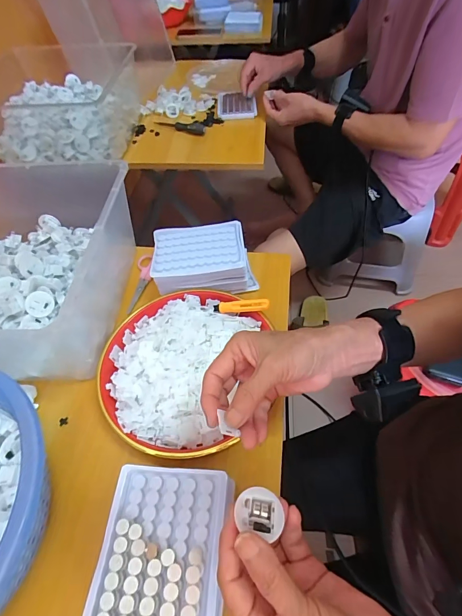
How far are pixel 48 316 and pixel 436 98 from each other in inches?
28.92

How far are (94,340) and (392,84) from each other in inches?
30.32

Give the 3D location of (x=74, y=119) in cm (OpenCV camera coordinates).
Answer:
(-32.0, -38.7, 71.0)

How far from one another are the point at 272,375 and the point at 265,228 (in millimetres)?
1028

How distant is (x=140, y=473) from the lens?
12.44 inches

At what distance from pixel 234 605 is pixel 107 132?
824 millimetres

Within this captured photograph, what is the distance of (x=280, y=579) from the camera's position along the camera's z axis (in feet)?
0.636

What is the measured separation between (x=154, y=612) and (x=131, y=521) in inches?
2.52

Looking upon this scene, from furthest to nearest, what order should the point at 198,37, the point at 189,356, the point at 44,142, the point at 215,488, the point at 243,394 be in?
the point at 198,37, the point at 44,142, the point at 189,356, the point at 215,488, the point at 243,394

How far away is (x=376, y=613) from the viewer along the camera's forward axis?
203 millimetres

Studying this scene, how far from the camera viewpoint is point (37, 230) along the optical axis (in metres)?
0.559

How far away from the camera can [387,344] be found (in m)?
0.306

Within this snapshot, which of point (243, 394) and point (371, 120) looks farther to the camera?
point (371, 120)

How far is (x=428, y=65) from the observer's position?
0.593 meters

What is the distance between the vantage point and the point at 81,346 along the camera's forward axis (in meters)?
0.442

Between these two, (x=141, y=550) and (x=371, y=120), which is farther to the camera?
(x=371, y=120)

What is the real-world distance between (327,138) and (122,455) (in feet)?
2.511

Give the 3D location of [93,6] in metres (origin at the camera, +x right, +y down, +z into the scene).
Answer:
(-0.372, -0.817, 0.935)

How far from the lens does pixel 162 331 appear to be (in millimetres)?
443

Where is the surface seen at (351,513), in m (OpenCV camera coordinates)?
(0.146, 0.249, 0.412)

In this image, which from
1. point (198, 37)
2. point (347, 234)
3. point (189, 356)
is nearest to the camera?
point (189, 356)

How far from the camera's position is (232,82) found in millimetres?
919

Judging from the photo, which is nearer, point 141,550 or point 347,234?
point 141,550
